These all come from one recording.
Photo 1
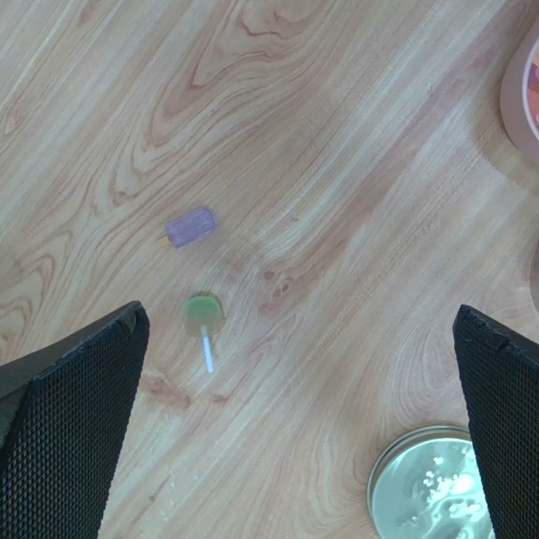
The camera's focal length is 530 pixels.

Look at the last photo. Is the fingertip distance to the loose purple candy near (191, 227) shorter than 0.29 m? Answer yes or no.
yes
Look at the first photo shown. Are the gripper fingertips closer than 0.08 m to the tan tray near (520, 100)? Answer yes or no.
no
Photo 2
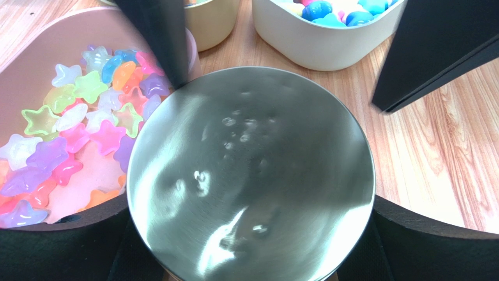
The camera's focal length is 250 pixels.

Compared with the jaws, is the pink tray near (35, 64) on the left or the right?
left
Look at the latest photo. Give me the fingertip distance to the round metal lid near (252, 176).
~0.07 m
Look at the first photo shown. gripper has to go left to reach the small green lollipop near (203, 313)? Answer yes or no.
yes
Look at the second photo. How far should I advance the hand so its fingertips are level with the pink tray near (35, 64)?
~0.07 m
